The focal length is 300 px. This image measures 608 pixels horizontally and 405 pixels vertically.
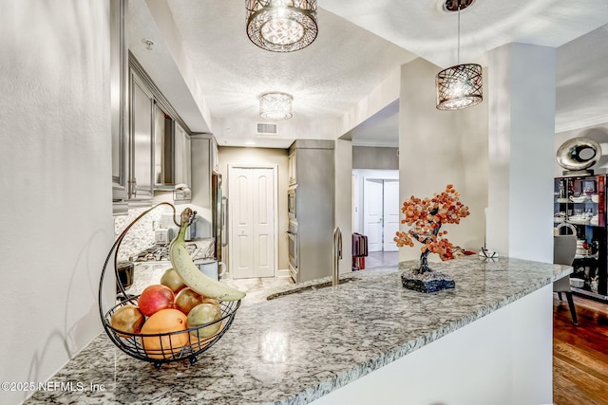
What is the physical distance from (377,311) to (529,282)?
32.5 inches

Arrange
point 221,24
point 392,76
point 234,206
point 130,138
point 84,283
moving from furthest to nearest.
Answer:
point 234,206
point 392,76
point 221,24
point 130,138
point 84,283

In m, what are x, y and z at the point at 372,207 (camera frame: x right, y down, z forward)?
(1.81, 0.12, 7.79)

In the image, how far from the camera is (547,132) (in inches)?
73.0

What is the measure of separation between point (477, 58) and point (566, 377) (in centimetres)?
257

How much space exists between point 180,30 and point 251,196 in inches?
134

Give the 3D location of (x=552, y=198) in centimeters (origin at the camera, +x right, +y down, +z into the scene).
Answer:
(156, -2, 186)

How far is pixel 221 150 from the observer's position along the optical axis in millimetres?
5254

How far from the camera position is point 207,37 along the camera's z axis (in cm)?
225

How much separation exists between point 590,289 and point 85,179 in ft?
19.3

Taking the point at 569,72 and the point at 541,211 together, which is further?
the point at 569,72

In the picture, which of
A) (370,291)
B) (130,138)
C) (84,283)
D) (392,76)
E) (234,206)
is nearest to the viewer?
(84,283)

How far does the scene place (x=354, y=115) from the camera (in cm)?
388

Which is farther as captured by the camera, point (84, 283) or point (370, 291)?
point (370, 291)

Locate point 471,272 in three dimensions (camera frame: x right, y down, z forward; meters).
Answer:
(0.85, 0.36, 1.50)

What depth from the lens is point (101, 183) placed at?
3.00 ft

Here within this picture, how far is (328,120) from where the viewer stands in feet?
15.3

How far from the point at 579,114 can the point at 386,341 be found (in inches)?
211

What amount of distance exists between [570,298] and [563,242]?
0.63m

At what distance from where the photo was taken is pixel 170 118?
3.03 m

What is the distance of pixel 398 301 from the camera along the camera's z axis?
1094mm

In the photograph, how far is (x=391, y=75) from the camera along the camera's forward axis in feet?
9.50
